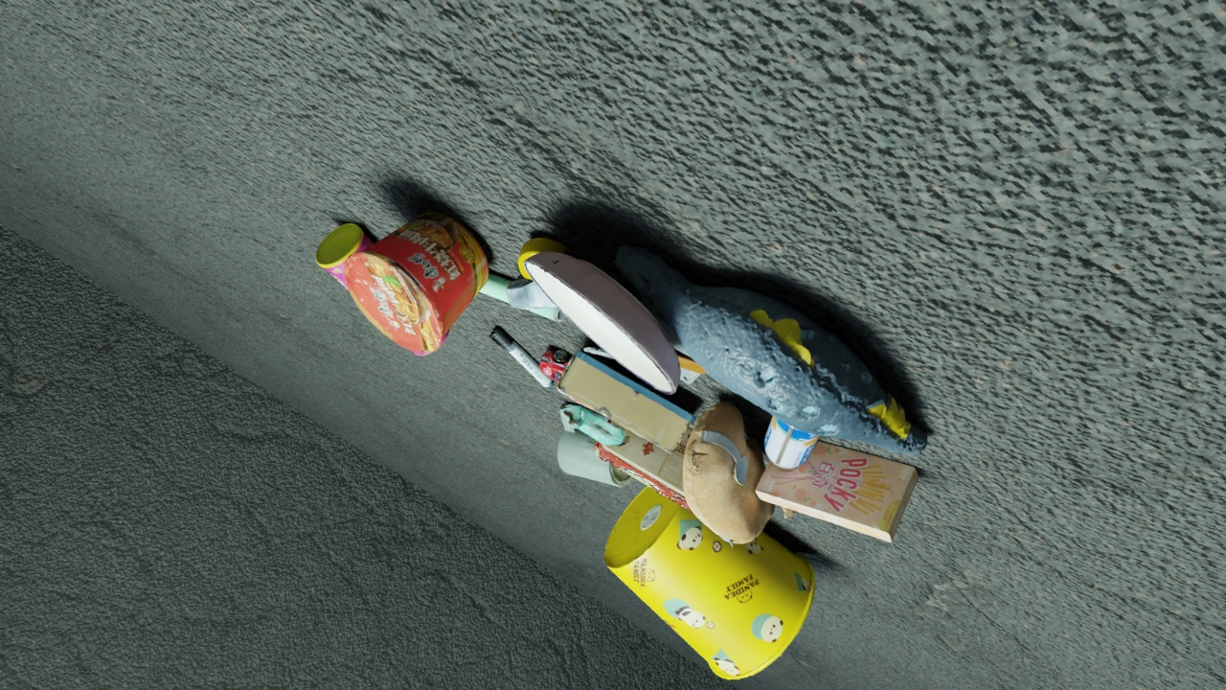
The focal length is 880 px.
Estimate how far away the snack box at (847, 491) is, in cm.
97.2
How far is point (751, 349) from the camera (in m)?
0.753
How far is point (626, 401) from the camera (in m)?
1.065
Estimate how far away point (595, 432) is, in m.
1.290
